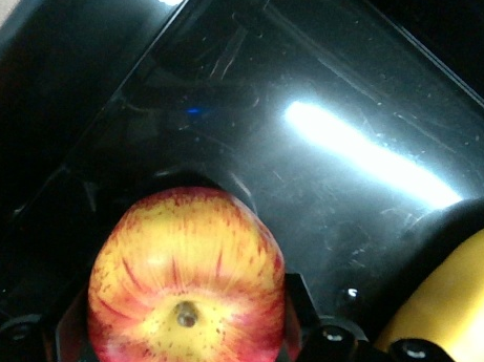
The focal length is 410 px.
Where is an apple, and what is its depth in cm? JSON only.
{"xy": [185, 319], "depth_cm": 13.0}
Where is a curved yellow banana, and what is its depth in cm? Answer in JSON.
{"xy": [479, 305], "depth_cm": 16.2}
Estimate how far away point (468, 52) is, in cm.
16.5
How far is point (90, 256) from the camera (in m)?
0.188
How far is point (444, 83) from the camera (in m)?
0.184
